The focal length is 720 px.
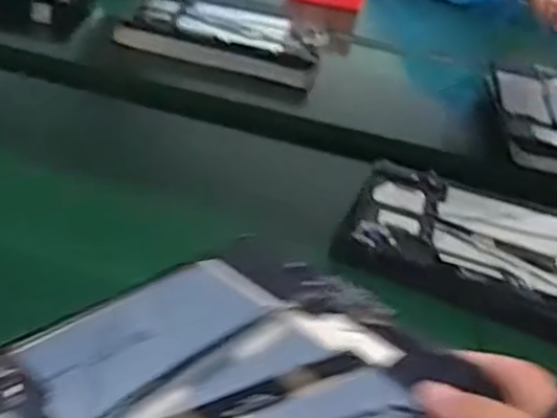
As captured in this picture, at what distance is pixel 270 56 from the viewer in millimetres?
881

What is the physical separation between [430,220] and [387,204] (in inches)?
1.43

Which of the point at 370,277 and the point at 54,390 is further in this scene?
the point at 370,277

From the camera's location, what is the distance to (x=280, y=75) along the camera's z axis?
0.871m

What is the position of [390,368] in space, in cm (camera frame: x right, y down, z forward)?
(5.1, 7.5, 34.7)

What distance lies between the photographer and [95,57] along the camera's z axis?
94.7 centimetres

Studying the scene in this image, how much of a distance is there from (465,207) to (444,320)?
126 mm

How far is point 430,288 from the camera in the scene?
56.3cm

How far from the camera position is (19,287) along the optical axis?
476mm

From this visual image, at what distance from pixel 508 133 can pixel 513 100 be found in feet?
0.426

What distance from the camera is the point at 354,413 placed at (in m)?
0.317

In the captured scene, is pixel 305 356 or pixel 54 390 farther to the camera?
pixel 305 356

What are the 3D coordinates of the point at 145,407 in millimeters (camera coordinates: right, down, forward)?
(-55, 82, 290)

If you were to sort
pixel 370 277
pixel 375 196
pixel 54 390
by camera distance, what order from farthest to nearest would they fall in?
pixel 375 196 → pixel 370 277 → pixel 54 390

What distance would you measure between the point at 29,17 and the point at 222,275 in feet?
2.120

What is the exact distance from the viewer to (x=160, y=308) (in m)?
0.345

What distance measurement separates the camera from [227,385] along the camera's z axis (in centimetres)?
31.7

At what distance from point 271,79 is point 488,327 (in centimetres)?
43.1

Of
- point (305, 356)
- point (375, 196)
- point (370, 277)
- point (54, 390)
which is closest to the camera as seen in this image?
point (54, 390)

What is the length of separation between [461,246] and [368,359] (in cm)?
27.0

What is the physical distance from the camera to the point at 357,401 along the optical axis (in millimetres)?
323

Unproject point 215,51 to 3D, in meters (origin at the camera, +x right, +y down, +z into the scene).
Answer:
(-0.079, -0.190, 0.877)

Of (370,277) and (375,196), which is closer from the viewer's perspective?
(370,277)
